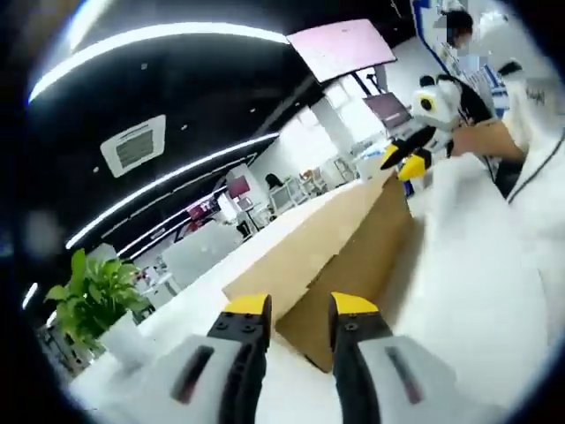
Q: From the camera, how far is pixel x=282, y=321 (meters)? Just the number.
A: 0.115
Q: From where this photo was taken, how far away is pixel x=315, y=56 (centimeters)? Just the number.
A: 70.1
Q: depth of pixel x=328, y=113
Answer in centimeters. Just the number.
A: 428.1
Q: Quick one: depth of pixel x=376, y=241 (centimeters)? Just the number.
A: 20.3
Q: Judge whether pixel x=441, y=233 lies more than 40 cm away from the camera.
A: no
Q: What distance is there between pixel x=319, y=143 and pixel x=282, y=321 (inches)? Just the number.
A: 202.4
